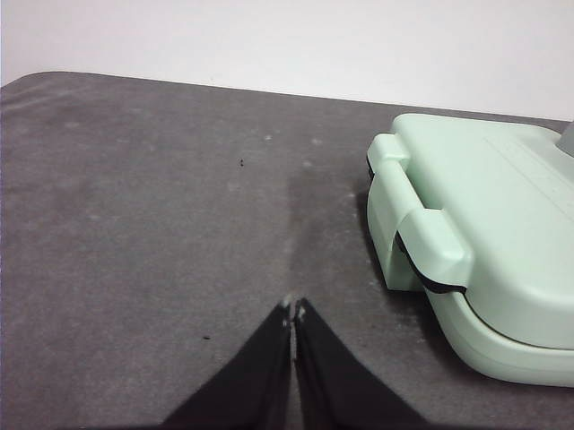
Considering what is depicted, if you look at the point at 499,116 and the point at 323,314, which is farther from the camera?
the point at 499,116

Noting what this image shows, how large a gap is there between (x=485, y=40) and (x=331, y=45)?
252 millimetres

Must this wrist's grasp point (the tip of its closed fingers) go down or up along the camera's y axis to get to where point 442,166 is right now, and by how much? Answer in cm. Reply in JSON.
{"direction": "up", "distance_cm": 6.5}

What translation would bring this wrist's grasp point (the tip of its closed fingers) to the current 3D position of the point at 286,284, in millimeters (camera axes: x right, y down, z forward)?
(-6, 22, 179)

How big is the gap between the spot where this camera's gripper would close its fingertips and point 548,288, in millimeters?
138

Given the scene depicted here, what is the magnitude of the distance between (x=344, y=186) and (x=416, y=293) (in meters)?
0.164

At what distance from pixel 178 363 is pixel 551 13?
2.457ft

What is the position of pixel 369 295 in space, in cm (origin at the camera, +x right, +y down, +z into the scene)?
(5.6, 5.9, 30.2)

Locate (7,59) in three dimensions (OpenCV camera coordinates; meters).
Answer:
(-0.459, -0.250, 0.652)

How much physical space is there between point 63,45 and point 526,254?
71.0 cm

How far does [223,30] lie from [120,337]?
53.7cm

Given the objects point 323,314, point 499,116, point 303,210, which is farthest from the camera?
point 499,116

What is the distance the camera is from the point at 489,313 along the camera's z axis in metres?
0.206

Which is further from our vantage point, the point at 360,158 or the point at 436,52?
the point at 436,52

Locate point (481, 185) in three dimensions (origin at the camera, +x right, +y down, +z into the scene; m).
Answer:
(0.125, -0.020, 0.274)

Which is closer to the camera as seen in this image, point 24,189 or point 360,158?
point 24,189

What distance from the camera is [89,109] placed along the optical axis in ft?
1.785

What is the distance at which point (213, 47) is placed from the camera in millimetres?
656

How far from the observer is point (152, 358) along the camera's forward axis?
0.239 meters

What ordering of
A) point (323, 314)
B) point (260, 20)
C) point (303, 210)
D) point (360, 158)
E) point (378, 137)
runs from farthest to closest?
point (260, 20)
point (360, 158)
point (303, 210)
point (378, 137)
point (323, 314)

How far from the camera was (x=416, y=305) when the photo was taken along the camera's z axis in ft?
0.980

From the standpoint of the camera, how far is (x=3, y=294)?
266 millimetres

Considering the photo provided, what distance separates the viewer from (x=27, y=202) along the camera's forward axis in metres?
0.354

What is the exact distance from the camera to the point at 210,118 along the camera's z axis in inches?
22.26

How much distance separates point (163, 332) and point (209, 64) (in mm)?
529

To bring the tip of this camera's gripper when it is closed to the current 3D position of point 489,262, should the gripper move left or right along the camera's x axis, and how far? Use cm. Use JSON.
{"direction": "right", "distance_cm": 9.9}

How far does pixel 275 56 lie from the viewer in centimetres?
66.8
